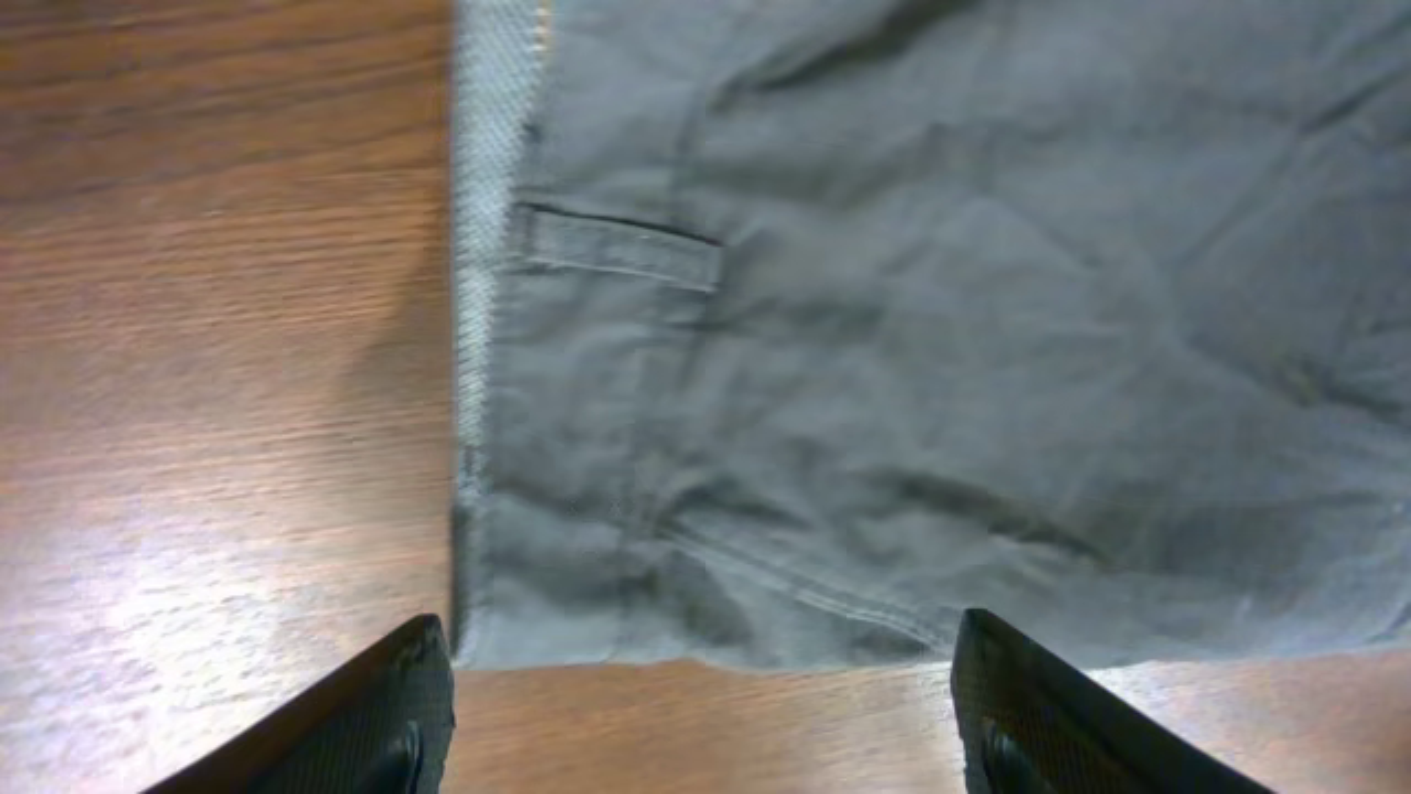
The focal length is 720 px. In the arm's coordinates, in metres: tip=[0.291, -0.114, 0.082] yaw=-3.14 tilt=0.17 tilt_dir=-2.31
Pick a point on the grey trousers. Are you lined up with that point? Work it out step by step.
Grey trousers: pixel (933, 267)
Spot straight below the gripper: (666, 436)
Gap right in the image: about 0.065 m
Gap up in the image: about 0.037 m
Image right, in the arm's axes = (cos(yaw), sin(yaw)) = (cos(-3.14), sin(-3.14)) = (-1.000, -0.002)
Image up, in the arm's axes = (-sin(yaw), cos(yaw)) = (0.002, -1.000)
Move = gap right * image right + gap up * image up = 0.065 * (-1.000, -0.002) + 0.037 * (0.002, -1.000) = (-0.065, -0.037) m
New position = tip + move = (0.291, -0.114) + (-0.065, -0.037) = (0.226, -0.151) m
Length of the move = sqrt((-0.065)^2 + (-0.037)^2) = 0.075 m
Lined up (within 0.02 m)? 0.075 >= 0.02, so no
